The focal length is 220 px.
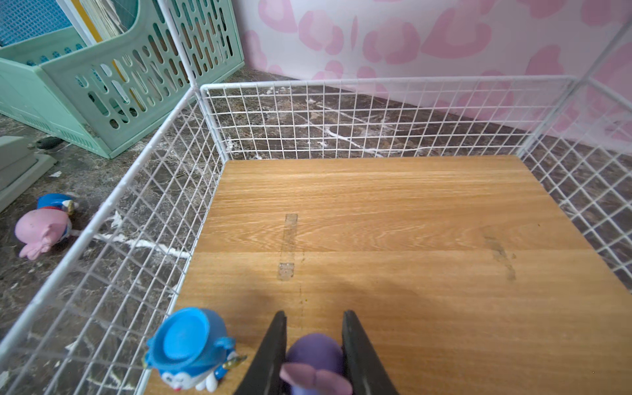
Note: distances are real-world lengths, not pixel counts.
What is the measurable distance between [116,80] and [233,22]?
19.8cm

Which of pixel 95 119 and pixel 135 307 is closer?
pixel 135 307

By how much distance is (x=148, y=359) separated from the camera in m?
0.09

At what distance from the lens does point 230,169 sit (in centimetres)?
21.5

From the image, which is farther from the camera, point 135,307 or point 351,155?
point 351,155

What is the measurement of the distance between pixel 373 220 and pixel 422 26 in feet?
0.83

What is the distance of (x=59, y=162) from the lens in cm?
24.6

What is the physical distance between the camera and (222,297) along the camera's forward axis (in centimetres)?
14.4

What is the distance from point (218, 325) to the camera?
0.331 feet

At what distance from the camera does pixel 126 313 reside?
0.15 meters

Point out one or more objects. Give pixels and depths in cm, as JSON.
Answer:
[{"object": "blue toy", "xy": [191, 345], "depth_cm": 9.1}, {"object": "bottom board", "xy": [393, 222], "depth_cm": 17.5}, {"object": "purple toy", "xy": [316, 355], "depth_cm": 7.7}]

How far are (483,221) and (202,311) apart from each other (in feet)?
0.66

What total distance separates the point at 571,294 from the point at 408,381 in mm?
121

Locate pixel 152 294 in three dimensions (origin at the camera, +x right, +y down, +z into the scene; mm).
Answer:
(-116, 64, 159)

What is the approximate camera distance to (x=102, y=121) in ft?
0.76

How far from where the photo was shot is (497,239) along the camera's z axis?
16.4 cm

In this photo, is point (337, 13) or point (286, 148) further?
point (337, 13)

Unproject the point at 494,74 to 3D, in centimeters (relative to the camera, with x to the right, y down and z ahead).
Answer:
(22.4, -14.3, 27.2)
